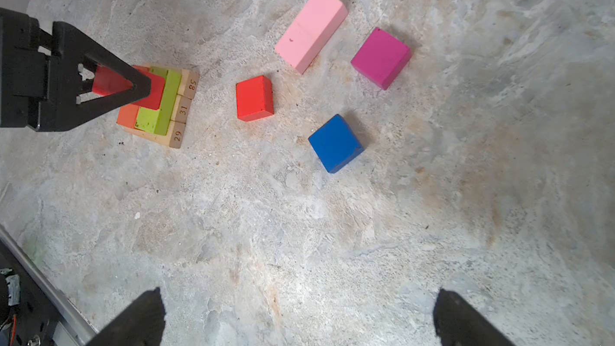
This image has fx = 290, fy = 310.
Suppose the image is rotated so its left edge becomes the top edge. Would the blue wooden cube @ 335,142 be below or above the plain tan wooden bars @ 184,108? below
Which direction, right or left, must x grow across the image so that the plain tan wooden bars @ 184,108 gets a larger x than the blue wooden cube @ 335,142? left
